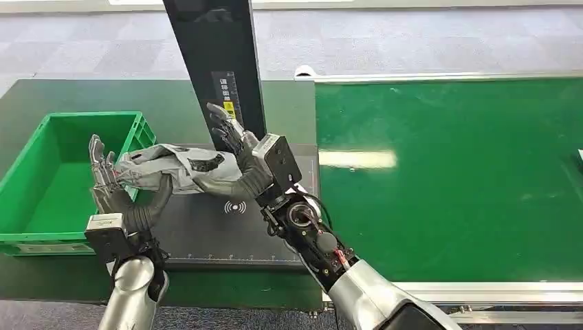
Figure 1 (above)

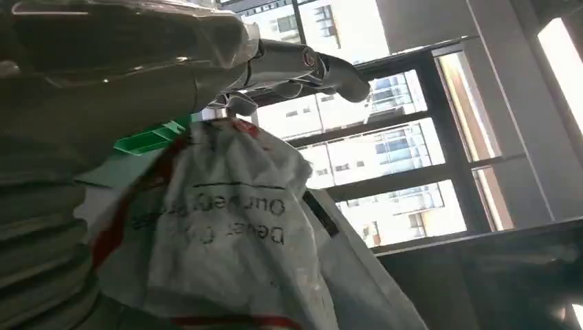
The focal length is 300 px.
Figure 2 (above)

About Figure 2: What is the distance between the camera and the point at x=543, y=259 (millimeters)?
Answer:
Approx. 296 millimeters
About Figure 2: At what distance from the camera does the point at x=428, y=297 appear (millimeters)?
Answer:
Approx. 317 millimeters
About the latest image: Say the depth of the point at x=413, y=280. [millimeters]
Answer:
Approx. 321 millimeters
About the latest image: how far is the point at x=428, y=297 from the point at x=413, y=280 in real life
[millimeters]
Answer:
Approx. 23 millimeters
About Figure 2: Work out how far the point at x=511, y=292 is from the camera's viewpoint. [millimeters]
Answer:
Approx. 302 millimeters
